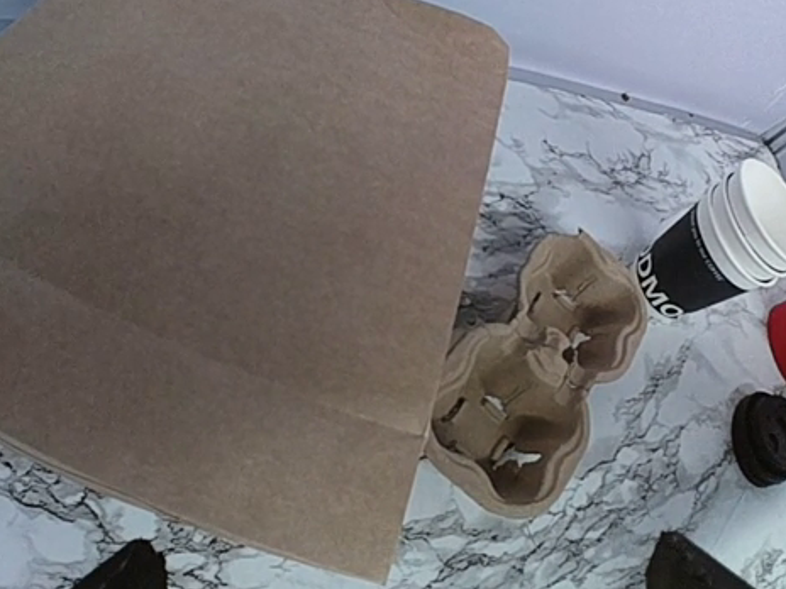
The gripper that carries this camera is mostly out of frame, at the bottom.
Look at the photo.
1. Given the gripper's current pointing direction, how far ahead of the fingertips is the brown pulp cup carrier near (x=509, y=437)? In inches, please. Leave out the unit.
8.6
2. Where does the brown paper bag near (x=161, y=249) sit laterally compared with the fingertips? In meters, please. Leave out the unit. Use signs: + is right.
-0.094
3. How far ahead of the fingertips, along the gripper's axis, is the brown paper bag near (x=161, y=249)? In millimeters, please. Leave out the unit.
131
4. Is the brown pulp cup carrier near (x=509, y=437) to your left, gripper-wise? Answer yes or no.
No
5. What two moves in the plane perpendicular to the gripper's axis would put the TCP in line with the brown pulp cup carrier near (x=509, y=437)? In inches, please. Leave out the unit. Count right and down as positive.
[2.7, 6.1]
